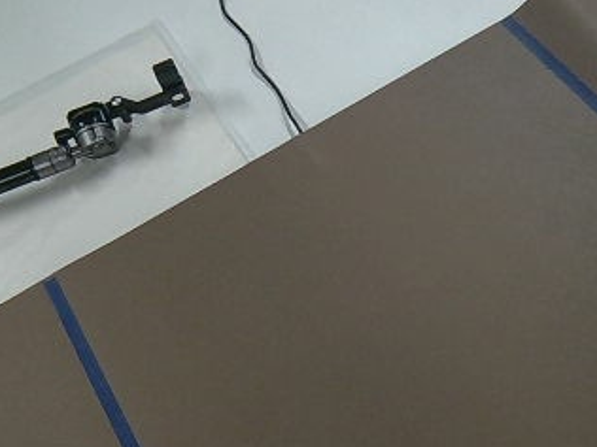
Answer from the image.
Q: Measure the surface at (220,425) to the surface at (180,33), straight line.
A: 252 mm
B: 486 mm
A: B
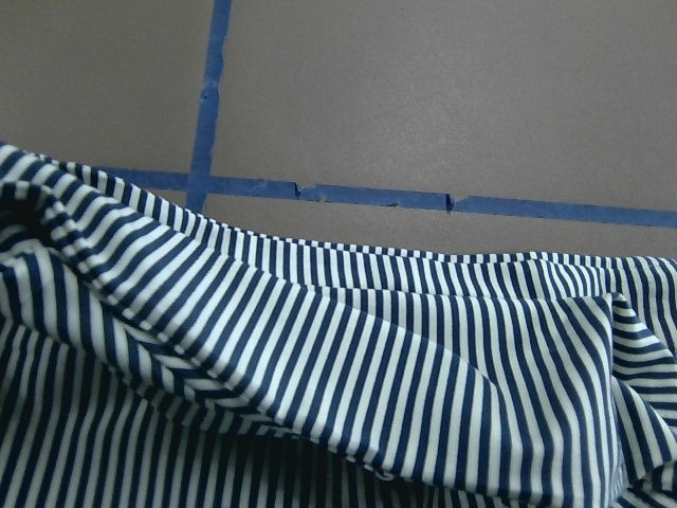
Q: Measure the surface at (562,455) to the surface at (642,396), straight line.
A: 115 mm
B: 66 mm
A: B
